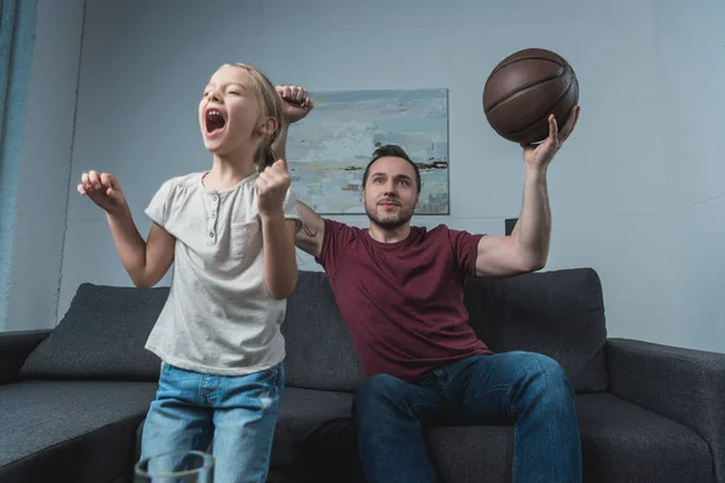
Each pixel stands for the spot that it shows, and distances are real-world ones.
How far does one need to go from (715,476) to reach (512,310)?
71 cm

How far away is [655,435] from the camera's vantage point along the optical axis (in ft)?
3.94

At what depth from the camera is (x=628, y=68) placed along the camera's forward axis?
2215mm

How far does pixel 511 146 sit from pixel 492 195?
0.24 m

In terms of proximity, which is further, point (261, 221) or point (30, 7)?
point (30, 7)

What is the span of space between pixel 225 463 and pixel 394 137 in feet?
5.58

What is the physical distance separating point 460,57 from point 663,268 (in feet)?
4.30

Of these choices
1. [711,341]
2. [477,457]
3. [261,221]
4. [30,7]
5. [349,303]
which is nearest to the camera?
[261,221]

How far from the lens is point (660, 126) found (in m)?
2.15

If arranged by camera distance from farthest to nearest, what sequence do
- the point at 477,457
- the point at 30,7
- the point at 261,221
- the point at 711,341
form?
the point at 30,7, the point at 711,341, the point at 477,457, the point at 261,221

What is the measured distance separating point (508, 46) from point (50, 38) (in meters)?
2.16

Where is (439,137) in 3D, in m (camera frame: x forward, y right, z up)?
(2.25, 0.36, 0.48)

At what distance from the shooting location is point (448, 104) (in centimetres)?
227

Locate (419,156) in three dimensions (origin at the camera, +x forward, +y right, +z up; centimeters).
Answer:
(224, 26, 39)

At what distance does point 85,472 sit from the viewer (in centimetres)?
110

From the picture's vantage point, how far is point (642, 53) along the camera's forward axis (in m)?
2.21

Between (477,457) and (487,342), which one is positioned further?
(487,342)

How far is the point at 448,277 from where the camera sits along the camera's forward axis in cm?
157

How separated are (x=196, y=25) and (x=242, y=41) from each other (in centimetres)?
26

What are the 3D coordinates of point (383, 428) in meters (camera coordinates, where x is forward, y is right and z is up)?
(1.15, 0.05, -0.44)

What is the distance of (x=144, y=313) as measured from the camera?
181 cm

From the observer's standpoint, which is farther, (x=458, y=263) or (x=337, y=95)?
(x=337, y=95)

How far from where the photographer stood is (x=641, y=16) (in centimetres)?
223
